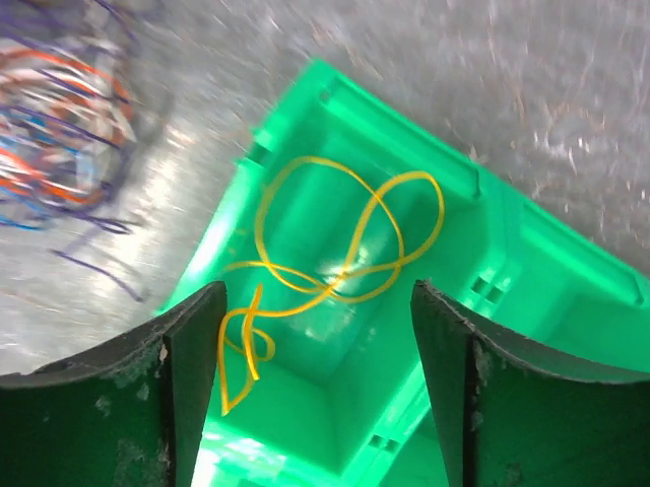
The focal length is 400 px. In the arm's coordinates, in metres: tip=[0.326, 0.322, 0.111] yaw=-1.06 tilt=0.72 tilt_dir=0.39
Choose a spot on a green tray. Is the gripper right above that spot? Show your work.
Green tray: at (401, 128)
Going straight down, the gripper lands at: (301, 247)
Error right in the image ≈ 0.049 m
Error up in the image ≈ 0.067 m
Image right, in the arm's axes = (cos(yaw), sin(yaw)) = (cos(-1.06), sin(-1.06)) = (0.489, -0.872)
Image up, in the arm's axes = (-sin(yaw), cos(yaw)) = (0.872, 0.489)
Move = error right * image right + error up * image up = 0.049 * (0.489, -0.872) + 0.067 * (0.872, 0.489) = (0.082, -0.010) m
Target = tip + move = (0.326, 0.322) + (0.082, -0.010) = (0.408, 0.312) m
Length of the move = sqrt(0.082^2 + (-0.010)^2) = 0.083 m
Lined up (within 0.02 m)? 0.083 >= 0.02, so no
